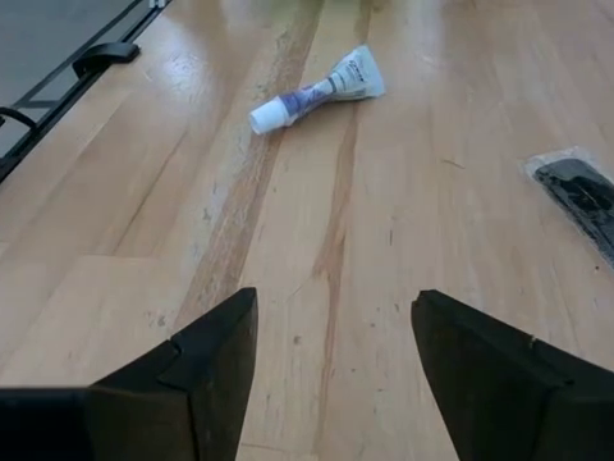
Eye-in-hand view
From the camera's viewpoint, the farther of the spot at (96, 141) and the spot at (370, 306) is the spot at (96, 141).
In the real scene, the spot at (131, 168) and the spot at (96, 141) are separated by 5.1 centimetres, point to point.
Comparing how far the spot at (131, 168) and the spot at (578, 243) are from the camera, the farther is the spot at (131, 168).
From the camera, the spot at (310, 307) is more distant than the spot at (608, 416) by 13.2 centimetres.
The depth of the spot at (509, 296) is 17.6 centimetres.
